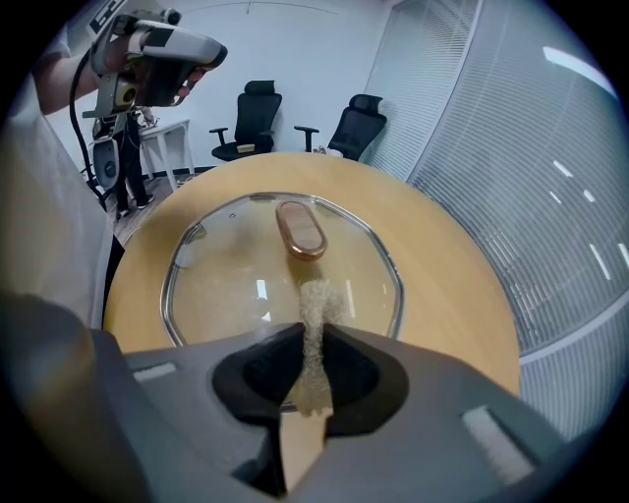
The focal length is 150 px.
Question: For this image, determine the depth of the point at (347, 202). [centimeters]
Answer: 32.7 centimeters.

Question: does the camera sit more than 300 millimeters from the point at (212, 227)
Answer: No.

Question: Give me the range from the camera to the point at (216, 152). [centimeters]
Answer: 113.4 centimeters.

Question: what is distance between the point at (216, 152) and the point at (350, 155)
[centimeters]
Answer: 125.0 centimeters.

